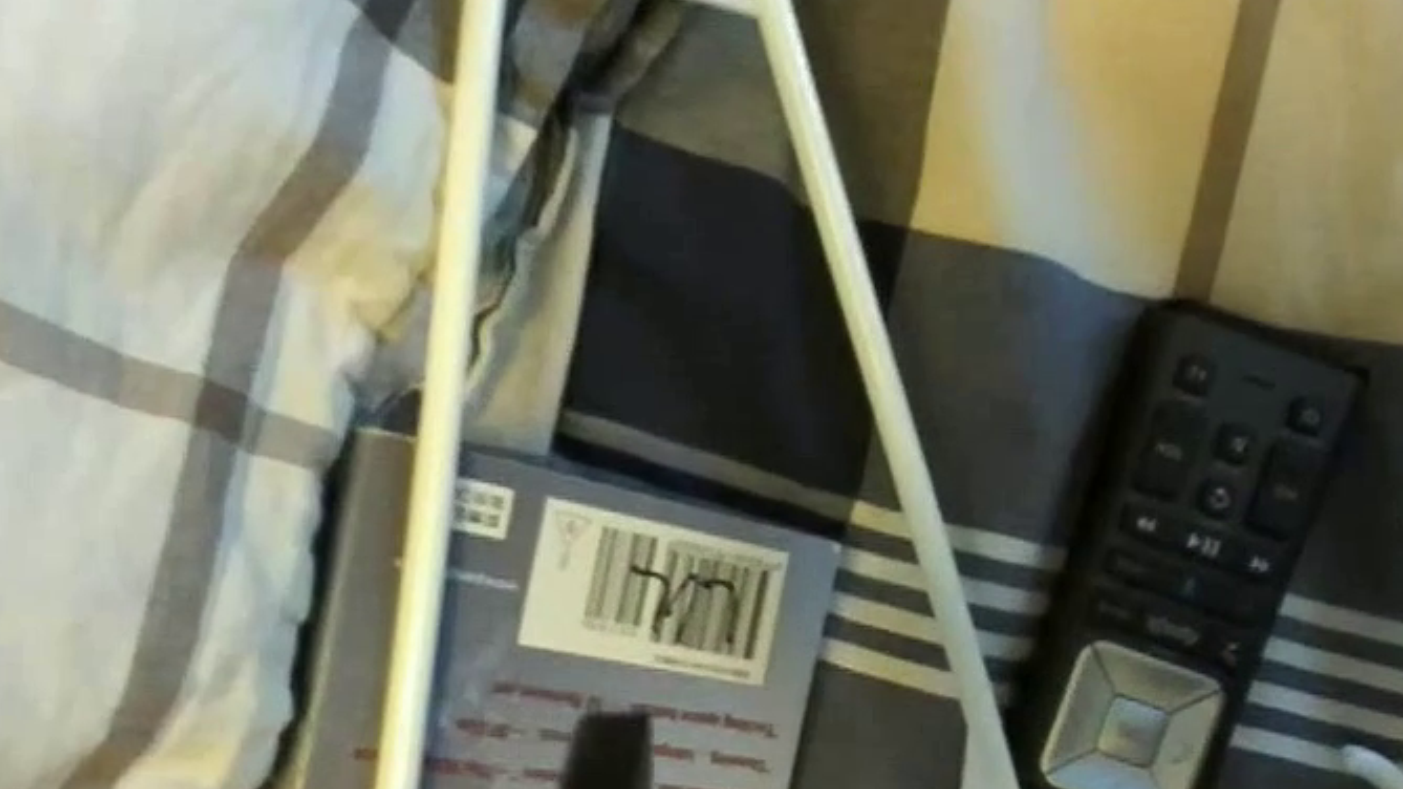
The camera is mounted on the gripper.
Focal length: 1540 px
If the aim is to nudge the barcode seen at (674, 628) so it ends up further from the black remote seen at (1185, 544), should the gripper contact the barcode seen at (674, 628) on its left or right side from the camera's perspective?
Right.
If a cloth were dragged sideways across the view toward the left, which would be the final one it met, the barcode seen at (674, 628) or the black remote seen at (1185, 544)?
The barcode.
